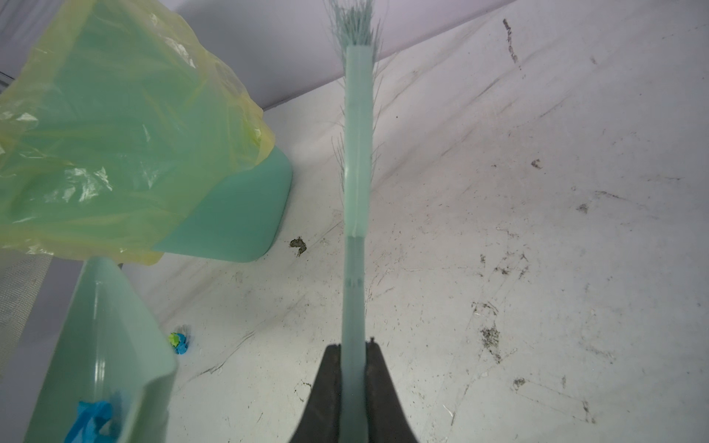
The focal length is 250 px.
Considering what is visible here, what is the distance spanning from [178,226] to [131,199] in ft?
0.189

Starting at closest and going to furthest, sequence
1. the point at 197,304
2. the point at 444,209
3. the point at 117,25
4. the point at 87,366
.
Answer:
the point at 87,366 < the point at 117,25 < the point at 444,209 < the point at 197,304

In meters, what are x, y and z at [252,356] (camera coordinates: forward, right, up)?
(0.343, -0.134, -0.183)

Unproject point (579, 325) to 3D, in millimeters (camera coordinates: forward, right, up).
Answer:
(206, 190, -86)

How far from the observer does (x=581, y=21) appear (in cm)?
27.8

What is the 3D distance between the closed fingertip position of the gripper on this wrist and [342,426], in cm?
2.4

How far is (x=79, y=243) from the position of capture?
224mm

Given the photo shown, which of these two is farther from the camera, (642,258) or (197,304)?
(197,304)

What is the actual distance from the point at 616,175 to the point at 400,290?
223 mm

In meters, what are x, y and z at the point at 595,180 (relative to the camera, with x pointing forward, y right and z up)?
(0.230, 0.227, 0.029)

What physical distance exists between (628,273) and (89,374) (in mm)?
390

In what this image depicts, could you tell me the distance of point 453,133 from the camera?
308 mm

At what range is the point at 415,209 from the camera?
300 mm

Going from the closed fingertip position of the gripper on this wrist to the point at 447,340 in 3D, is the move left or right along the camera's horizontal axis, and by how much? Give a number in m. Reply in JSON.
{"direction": "right", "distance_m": 0.097}

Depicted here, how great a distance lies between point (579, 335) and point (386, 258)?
7.02 inches

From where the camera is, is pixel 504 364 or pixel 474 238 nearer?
pixel 504 364

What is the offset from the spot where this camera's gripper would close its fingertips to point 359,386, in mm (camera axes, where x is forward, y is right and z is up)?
(-18, 4, 1)

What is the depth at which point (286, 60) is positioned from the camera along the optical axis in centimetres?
43.9

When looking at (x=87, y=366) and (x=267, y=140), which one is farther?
(x=267, y=140)

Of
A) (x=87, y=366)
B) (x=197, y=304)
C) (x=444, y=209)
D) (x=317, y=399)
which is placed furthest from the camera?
(x=197, y=304)

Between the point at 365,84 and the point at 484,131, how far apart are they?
0.256 metres

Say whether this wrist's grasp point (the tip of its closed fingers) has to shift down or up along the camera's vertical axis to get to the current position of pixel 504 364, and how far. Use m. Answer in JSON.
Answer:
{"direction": "down", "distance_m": 0.074}

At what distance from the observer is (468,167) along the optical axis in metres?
0.287

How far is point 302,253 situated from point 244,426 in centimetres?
21.5

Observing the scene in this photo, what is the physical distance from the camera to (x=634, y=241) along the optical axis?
0.675 feet

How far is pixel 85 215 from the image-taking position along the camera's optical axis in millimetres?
197

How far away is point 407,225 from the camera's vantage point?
0.299 m
